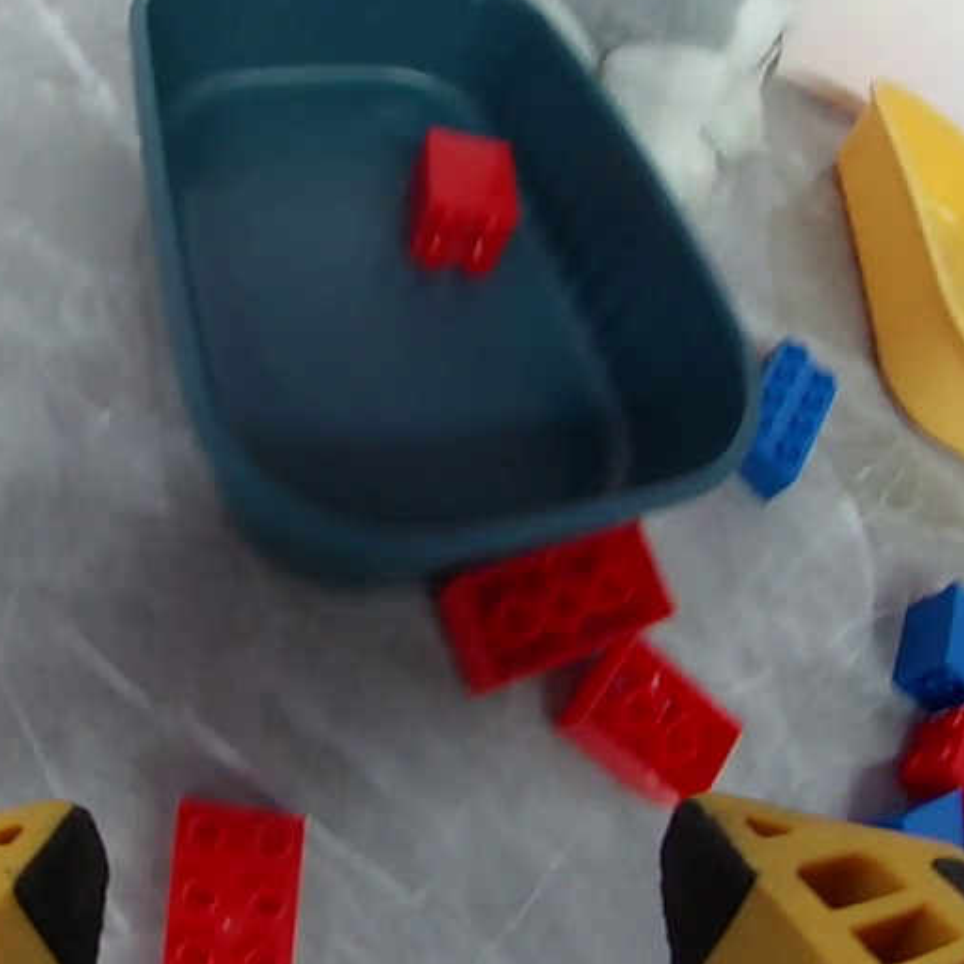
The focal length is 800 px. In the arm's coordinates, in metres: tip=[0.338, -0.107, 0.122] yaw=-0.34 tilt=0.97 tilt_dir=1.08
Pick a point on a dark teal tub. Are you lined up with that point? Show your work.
Dark teal tub: at (375, 545)
Where the gripper would land if lowered straight down: (303, 835)
Error right in the image ≈ 0.007 m
Error up in the image ≈ 0.060 m
Image right, in the arm's axes = (cos(yaw), sin(yaw)) = (cos(-0.34), sin(-0.34)) = (0.943, -0.333)
Image up, in the arm's axes = (-sin(yaw), cos(yaw)) = (0.333, 0.943)
Move = error right · image right + error up · image up = 0.007 · (0.943, -0.333) + 0.060 · (0.333, 0.943) = (0.027, 0.054) m
New position = tip + move = (0.338, -0.107) + (0.027, 0.054) = (0.365, -0.053) m
Length of the move = √(0.027² + 0.054²) = 0.060 m
Lined up (within 0.02 m)? 0.060 ≥ 0.02, so no
